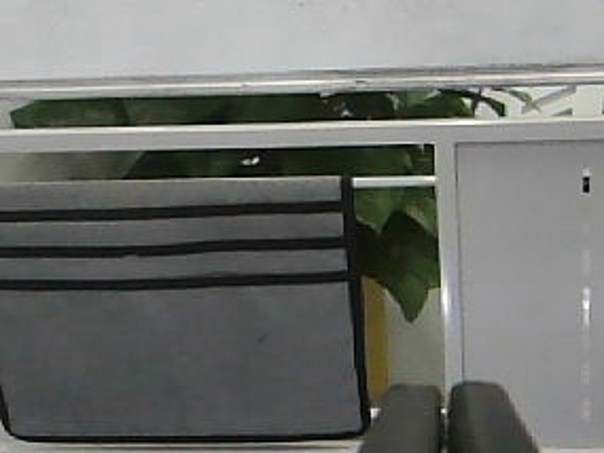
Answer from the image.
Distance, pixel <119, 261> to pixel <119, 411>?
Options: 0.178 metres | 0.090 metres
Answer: 0.178 metres
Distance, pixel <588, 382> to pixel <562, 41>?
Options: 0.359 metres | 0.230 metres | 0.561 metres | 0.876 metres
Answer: 0.359 metres
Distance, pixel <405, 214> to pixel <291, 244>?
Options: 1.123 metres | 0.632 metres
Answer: 0.632 metres
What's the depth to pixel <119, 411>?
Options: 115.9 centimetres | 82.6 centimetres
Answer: 115.9 centimetres
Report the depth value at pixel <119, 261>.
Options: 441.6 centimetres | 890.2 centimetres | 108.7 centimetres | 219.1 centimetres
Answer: 108.7 centimetres
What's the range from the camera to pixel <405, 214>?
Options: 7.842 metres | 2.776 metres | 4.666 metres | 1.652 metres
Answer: 1.652 metres
